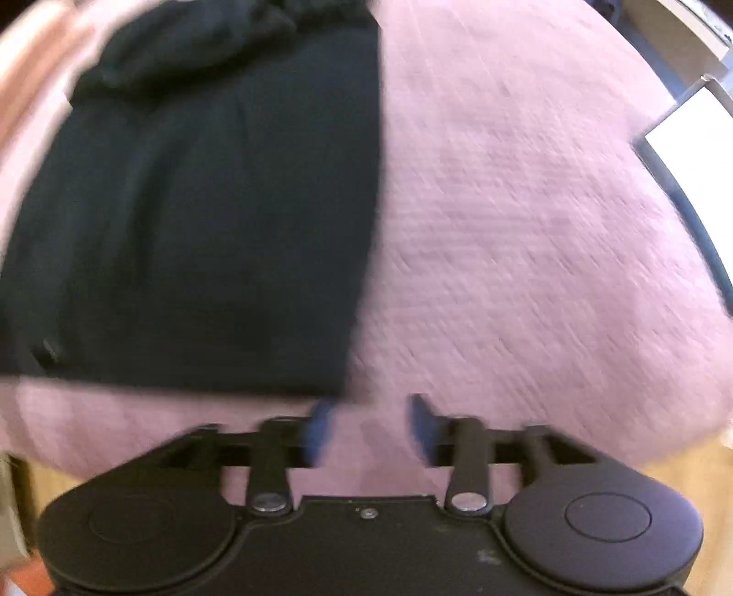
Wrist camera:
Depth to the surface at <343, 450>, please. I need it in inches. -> 7.9
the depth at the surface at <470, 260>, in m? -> 0.231
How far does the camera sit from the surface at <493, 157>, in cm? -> 25.8
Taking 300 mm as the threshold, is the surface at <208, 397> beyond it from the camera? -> No.
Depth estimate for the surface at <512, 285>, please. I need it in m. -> 0.227
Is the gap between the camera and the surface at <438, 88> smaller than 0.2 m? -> No.
